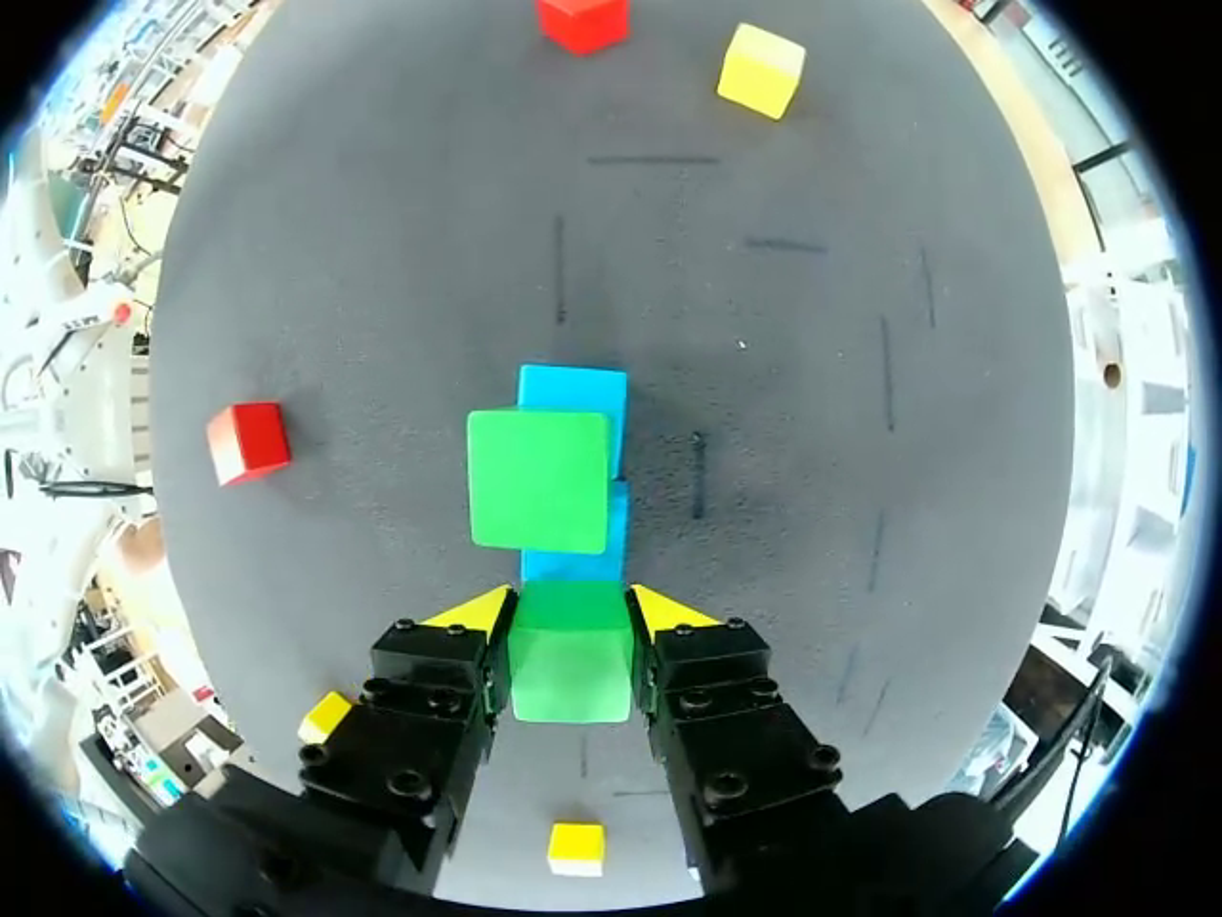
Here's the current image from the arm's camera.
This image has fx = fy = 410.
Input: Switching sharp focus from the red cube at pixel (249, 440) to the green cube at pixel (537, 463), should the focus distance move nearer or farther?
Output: Nearer.
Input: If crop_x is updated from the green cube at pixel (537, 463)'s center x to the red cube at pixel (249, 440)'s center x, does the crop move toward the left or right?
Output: Left.
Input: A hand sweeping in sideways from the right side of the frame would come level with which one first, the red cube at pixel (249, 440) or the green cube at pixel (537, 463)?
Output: The green cube.
